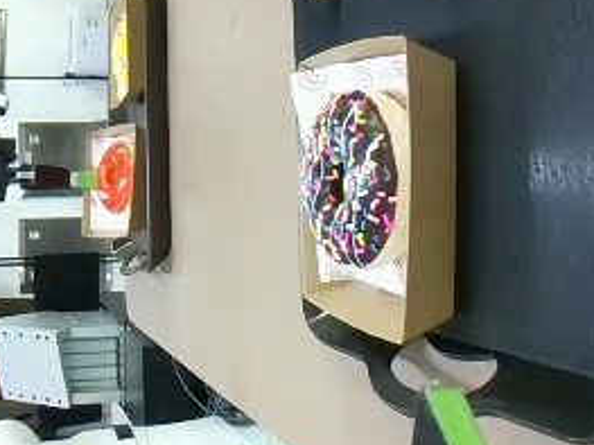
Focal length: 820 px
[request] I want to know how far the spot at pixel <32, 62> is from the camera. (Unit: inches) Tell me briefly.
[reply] Roughly 171.2 inches from the viewpoint.
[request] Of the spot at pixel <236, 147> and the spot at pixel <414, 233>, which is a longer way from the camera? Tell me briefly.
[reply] The spot at pixel <236, 147>, I'd say.
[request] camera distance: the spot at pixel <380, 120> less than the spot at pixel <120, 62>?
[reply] yep
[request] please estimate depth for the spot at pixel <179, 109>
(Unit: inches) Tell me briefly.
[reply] That's 36.1 inches.
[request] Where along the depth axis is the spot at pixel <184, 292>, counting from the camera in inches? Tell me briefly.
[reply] 36.3 inches.
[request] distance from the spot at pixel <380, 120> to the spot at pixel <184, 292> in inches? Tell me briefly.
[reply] roughly 22.2 inches
